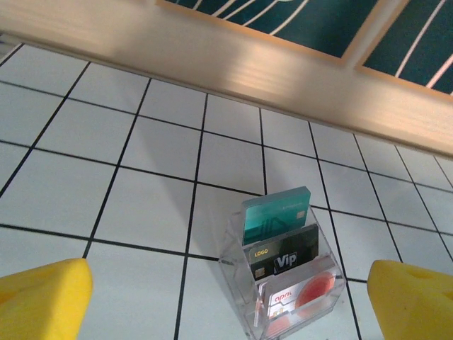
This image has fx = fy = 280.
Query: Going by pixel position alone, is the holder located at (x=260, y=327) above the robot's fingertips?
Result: no
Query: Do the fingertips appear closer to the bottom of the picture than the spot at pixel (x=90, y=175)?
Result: yes
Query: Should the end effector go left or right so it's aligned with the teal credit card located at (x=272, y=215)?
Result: right
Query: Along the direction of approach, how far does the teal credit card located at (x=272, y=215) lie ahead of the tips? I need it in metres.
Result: 0.172 metres
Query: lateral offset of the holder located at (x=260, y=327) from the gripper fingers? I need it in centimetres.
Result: right 3.0 centimetres
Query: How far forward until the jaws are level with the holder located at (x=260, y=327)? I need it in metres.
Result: 0.097 metres
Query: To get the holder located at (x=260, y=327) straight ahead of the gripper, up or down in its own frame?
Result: down
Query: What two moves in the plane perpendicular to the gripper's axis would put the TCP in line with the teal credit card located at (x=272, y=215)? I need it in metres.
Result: right 0.047 metres, then down 0.098 metres
